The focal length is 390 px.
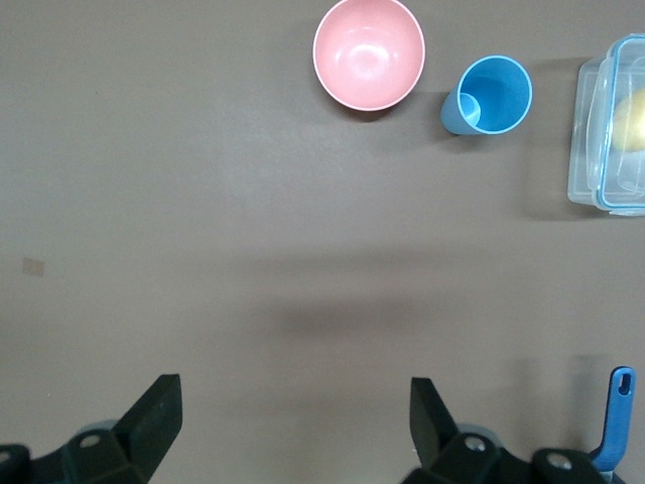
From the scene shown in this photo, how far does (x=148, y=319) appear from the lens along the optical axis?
56.4 cm

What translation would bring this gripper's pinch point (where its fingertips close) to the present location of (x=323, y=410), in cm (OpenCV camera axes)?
(0.8, 19.3, 42.3)

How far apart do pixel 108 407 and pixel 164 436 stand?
553 mm

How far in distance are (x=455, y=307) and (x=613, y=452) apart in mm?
273

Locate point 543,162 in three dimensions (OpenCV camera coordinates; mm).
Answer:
(308, -114, 545)

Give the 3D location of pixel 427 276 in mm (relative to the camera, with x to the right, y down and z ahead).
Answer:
(148, 48, 563)

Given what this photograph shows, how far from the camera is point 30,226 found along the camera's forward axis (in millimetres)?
544

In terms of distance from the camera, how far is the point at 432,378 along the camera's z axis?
0.583 metres

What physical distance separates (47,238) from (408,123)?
531 mm

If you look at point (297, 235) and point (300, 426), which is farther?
point (300, 426)

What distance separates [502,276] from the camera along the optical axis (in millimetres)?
565

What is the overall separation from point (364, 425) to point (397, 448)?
2.57 inches

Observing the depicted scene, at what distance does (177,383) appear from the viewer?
14.9 centimetres

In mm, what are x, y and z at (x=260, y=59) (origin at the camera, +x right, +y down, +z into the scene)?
(-87, -246, 521)

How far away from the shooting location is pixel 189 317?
564 mm

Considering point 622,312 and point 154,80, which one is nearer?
point 154,80

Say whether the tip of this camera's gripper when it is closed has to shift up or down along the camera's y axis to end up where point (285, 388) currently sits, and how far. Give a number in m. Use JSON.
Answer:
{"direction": "down", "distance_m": 0.157}

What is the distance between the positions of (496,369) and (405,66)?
0.453 m

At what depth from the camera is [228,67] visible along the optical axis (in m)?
0.522

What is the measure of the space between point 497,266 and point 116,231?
54.6 cm

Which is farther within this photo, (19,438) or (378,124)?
(19,438)

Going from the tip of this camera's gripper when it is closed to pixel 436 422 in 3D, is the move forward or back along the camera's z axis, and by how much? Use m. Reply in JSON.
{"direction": "back", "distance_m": 0.048}

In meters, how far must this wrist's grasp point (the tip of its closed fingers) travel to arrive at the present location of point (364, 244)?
0.401

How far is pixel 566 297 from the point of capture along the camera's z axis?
1.873ft

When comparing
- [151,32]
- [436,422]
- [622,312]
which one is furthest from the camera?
[622,312]

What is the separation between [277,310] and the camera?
565 millimetres

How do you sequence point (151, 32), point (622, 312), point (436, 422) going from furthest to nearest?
point (622, 312) > point (151, 32) > point (436, 422)
